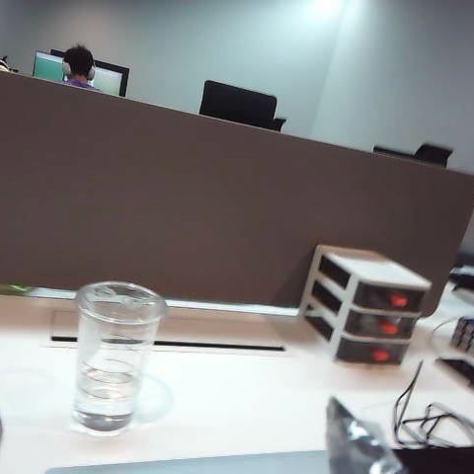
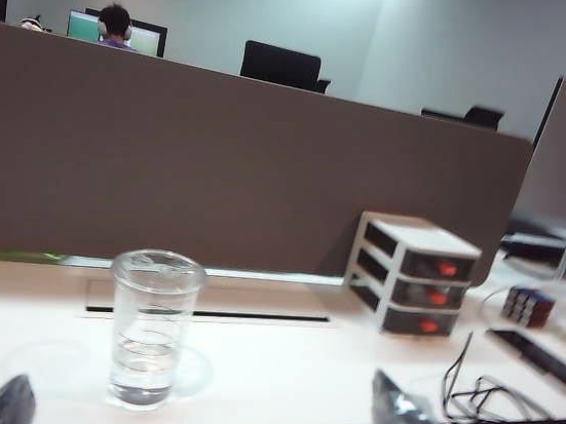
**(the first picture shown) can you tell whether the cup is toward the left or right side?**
Left

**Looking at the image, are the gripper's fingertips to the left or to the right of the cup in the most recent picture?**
Right

